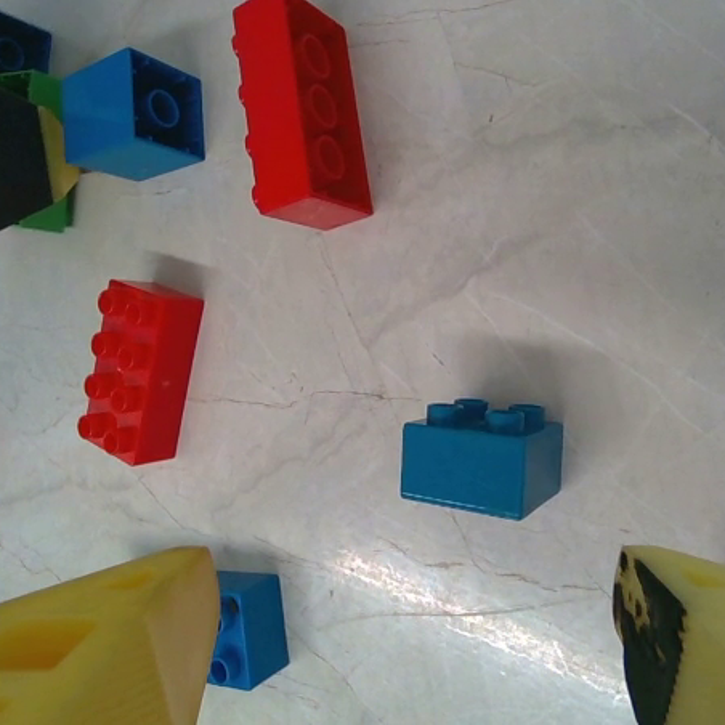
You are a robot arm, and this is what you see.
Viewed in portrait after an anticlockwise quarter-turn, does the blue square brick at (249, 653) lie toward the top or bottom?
bottom
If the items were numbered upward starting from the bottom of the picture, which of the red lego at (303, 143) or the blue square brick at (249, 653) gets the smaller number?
the blue square brick
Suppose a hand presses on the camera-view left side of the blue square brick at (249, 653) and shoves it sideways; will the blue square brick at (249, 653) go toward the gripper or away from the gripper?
toward the gripper
